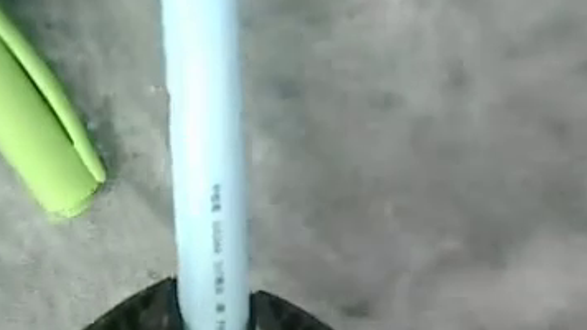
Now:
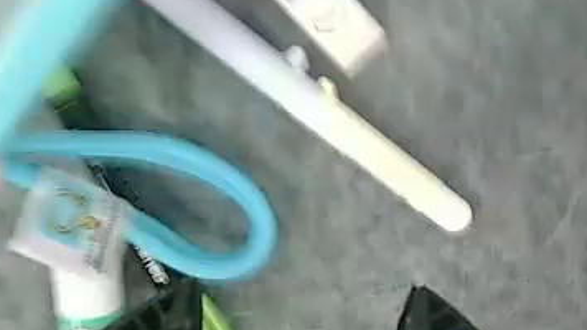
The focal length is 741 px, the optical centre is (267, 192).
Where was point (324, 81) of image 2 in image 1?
out of view
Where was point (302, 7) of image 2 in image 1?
out of view
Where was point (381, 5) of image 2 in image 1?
out of view
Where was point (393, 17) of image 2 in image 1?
out of view
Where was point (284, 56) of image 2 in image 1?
out of view
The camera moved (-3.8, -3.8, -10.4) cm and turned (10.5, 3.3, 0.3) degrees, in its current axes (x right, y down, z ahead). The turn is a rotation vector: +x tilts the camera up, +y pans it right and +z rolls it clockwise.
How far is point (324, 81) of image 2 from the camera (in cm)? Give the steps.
Same point in image 1: out of view, so can't triangulate
Depth ≈ 23.2 cm
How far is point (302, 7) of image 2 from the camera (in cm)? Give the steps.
Same point in image 1: out of view, so can't triangulate
Depth ≈ 22.6 cm
